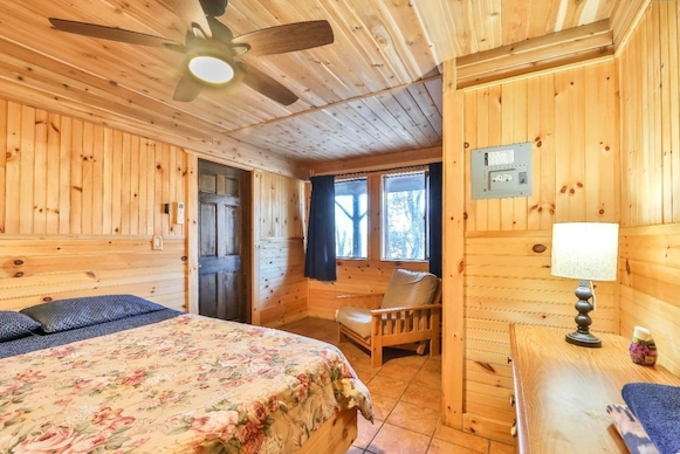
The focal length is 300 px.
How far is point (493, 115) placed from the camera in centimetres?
186

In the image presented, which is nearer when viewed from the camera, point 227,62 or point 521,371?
point 521,371

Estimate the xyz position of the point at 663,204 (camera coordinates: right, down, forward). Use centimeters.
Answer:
(126, -9, 117)

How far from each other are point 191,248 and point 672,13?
3497 mm

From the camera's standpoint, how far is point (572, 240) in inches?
50.9

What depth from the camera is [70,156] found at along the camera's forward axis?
2.28 m

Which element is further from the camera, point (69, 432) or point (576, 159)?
point (576, 159)

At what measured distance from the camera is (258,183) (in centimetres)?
386

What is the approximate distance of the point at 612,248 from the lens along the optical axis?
1.24 meters

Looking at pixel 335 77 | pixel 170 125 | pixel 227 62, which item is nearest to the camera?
pixel 227 62

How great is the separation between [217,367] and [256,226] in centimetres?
273

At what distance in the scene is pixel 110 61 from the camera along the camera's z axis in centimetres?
194

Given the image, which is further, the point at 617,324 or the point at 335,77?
the point at 335,77

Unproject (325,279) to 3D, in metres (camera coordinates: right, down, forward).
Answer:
(-0.21, 0.78, 4.37)

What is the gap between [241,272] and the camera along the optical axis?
3.75 m

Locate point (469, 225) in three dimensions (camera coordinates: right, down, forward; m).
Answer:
(0.83, -0.01, 1.90)

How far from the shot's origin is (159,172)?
9.29ft

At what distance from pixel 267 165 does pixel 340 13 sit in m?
2.59

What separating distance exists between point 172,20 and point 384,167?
289 cm

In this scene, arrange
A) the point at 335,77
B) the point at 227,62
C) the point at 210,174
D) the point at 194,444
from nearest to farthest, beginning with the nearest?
the point at 194,444, the point at 227,62, the point at 335,77, the point at 210,174

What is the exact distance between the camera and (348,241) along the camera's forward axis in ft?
14.6

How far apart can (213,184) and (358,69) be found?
7.12 ft

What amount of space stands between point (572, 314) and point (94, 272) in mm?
3314
